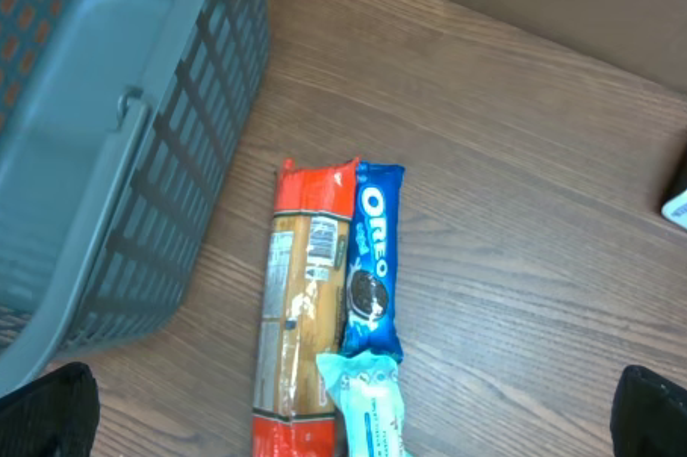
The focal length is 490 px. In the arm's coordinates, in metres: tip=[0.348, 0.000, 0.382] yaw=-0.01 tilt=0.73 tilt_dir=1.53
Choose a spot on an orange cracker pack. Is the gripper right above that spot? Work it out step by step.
Orange cracker pack: at (301, 326)
Going straight down, the gripper lands at: (331, 362)
Offset right in the image ≈ -0.026 m
Offset up in the image ≈ 0.031 m
Image right, in the arm's axes = (cos(yaw), sin(yaw)) = (cos(-0.01), sin(-0.01)) = (1.000, -0.010)
Image up, in the arm's axes = (-sin(yaw), cos(yaw)) = (0.010, 1.000)
Move = offset right × image right + offset up × image up = -0.026 × (1.000, -0.010) + 0.031 × (0.010, 1.000) = (-0.026, 0.031) m
Goal = tip + move = (0.348, 0.000) + (-0.026, 0.031) = (0.322, 0.031) m
Distance to move = √((-0.026)² + 0.031²) = 0.040 m
Lined up (within 0.02 m)? 0.040 ≥ 0.02, so no
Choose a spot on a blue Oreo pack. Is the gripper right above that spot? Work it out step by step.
Blue Oreo pack: at (371, 254)
Going straight down, the gripper lands at: (331, 362)
Offset right in the image ≈ 0.035 m
Offset up in the image ≈ 0.097 m
Image right, in the arm's axes = (cos(yaw), sin(yaw)) = (cos(-0.01), sin(-0.01)) = (1.000, -0.010)
Image up, in the arm's axes = (-sin(yaw), cos(yaw)) = (0.010, 1.000)
Move = offset right × image right + offset up × image up = 0.035 × (1.000, -0.010) + 0.097 × (0.010, 1.000) = (0.036, 0.097) m
Goal = tip + move = (0.348, 0.000) + (0.036, 0.097) = (0.384, 0.097) m
Distance to move = √(0.036² + 0.097²) = 0.103 m
Lined up (within 0.02 m)? 0.103 ≥ 0.02, so no
